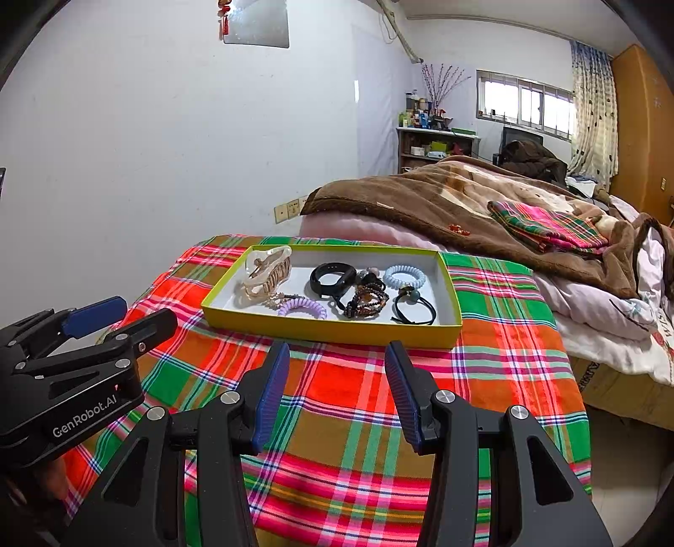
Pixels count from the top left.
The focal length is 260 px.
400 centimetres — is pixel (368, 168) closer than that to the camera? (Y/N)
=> Y.
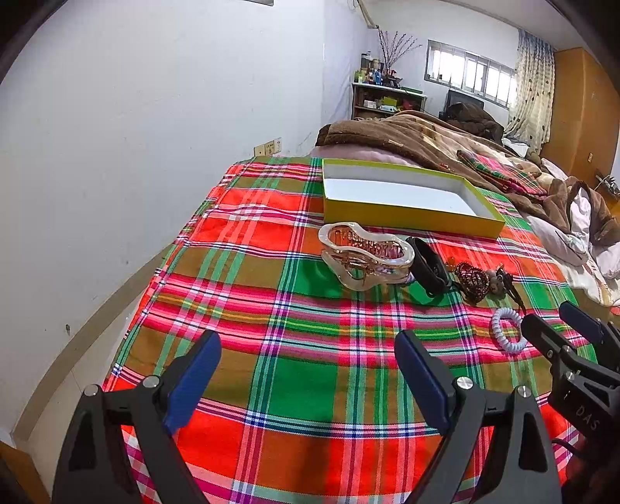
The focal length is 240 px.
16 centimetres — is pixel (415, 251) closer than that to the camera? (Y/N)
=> N.
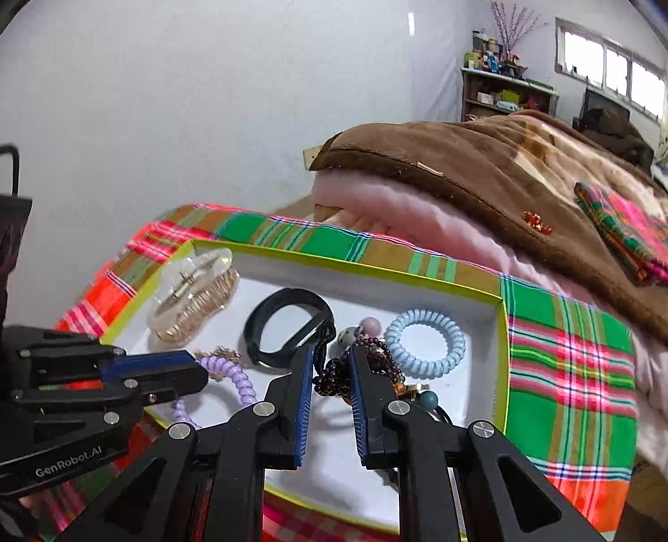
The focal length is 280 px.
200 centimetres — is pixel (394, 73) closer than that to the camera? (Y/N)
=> Y.
